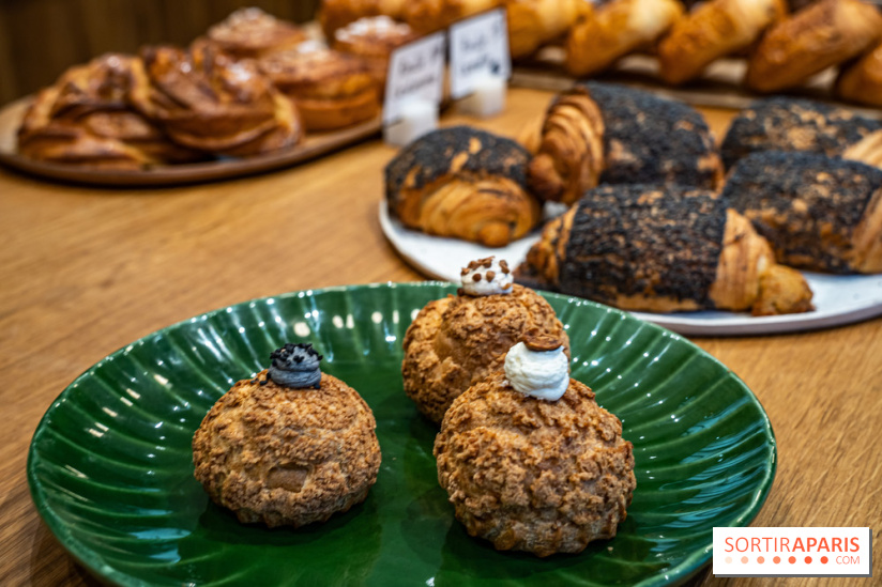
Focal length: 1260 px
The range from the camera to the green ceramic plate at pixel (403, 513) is 48.6 cm.
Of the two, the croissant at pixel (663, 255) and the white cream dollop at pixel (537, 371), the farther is the croissant.
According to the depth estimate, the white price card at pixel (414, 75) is 84.4 cm from the camera.
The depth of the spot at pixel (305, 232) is 72.7 cm.
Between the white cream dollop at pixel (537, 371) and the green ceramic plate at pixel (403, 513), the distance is 7.7 cm.
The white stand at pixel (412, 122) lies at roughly 84.8 cm from the camera.
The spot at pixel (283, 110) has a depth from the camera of 83.4 cm.
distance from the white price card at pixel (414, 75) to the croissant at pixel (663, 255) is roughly 29.2 cm
